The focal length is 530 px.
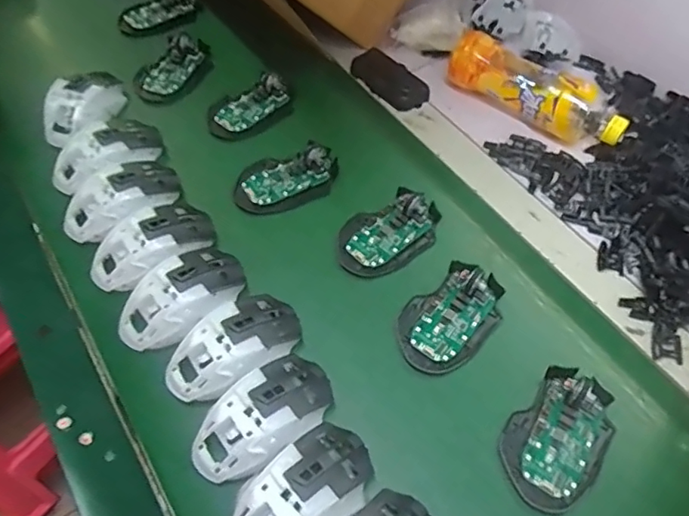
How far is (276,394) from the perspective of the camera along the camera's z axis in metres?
0.418

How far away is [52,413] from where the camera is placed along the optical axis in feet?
1.433

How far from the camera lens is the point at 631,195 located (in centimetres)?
55.5

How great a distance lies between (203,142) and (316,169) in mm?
141

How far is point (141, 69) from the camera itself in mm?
679

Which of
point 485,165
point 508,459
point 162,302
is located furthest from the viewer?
point 485,165

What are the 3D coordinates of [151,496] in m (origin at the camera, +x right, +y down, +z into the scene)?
(-0.147, 0.182, 0.414)

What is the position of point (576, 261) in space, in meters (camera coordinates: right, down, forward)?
(0.234, 0.003, 0.528)

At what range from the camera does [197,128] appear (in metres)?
0.623

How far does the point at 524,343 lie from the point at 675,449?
0.142 metres

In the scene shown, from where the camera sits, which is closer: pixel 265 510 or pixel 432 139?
pixel 265 510

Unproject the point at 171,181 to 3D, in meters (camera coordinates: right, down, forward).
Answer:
(-0.178, -0.079, 0.560)

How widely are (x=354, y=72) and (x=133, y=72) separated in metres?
0.280

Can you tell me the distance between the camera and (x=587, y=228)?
0.549 metres

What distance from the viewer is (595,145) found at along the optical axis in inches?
24.18

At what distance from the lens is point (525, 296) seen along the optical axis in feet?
1.657

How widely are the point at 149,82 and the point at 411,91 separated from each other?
31.6 cm

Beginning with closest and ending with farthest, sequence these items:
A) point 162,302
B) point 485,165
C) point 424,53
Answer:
point 162,302
point 485,165
point 424,53

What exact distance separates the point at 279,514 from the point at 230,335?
0.141m

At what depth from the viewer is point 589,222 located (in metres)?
0.550

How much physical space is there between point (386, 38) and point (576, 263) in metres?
0.389

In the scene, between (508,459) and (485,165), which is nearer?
(508,459)

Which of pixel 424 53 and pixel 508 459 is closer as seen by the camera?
pixel 508 459
